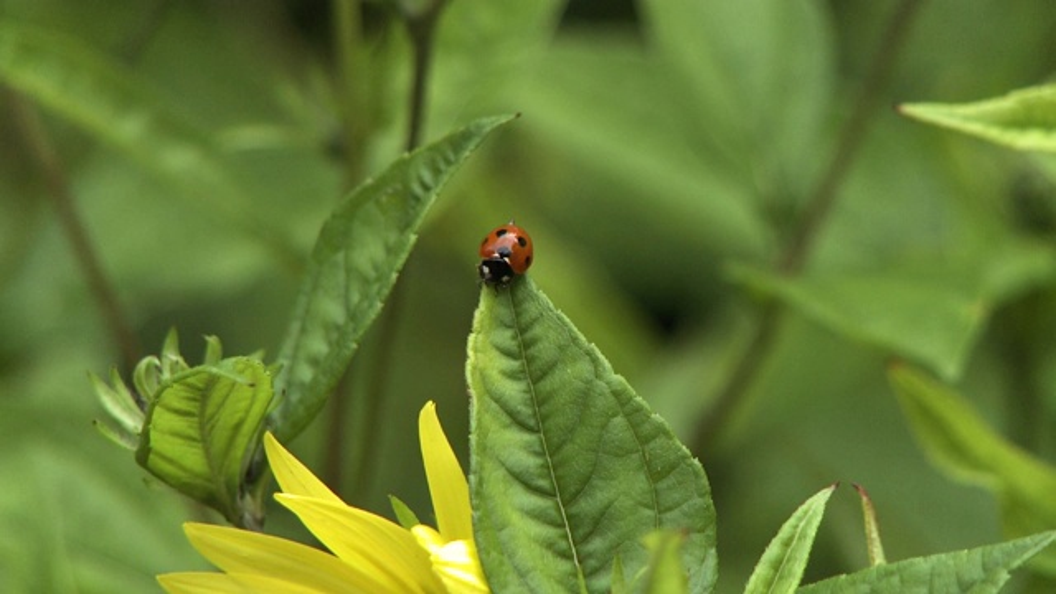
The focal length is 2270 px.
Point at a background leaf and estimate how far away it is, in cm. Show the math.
Location: (358, 273)
Endpoints: (269, 421), (487, 117)
Size in pixels = √((487 - 269)² + (421 - 117)²) = 374 px
Physical size ≈ 4.2 cm
Distance from the camera = focal length × physical size / size in pixels = 2270 × 4.2 / 374 = 25.5 cm
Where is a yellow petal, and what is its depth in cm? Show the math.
Location: (444, 479)
Endpoints: (426, 403), (461, 538)
Size in pixels = √((461 - 426)² + (538 - 403)²) = 139 px
Physical size ≈ 1.4 cm
Distance from the camera = focal length × physical size / size in pixels = 2270 × 1.4 / 139 = 22.9 cm
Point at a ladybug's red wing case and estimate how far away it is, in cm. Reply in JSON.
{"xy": [505, 254], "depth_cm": 25.0}
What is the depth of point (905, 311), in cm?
36.3
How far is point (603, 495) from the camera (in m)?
0.229
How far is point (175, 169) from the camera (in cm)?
36.2
